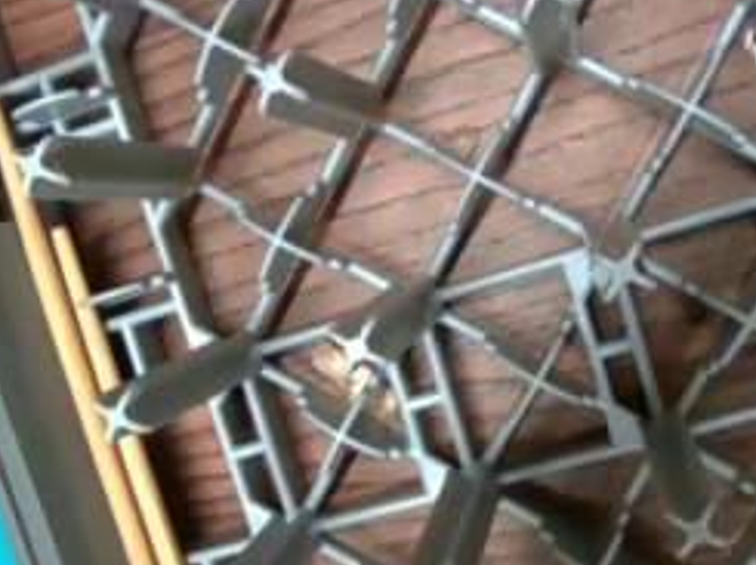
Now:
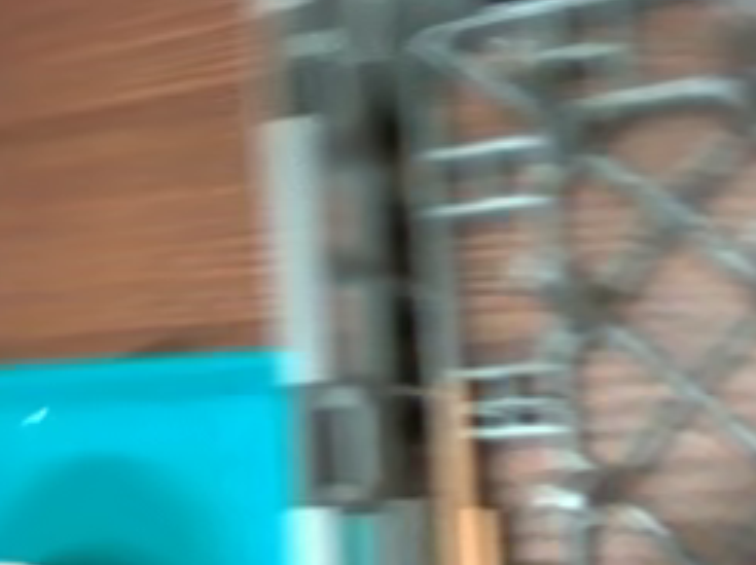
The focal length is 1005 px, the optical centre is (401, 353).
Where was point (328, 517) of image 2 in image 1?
out of view
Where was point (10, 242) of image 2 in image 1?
out of view
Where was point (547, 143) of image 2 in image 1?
out of view
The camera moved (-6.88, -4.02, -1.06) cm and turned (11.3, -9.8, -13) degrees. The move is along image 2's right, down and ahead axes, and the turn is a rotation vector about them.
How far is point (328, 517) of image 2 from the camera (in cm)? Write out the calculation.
Same point in image 1: out of view, so can't triangulate
Depth ≈ 23.6 cm
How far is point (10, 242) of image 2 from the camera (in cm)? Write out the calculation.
Same point in image 1: out of view, so can't triangulate
Depth ≈ 40.7 cm
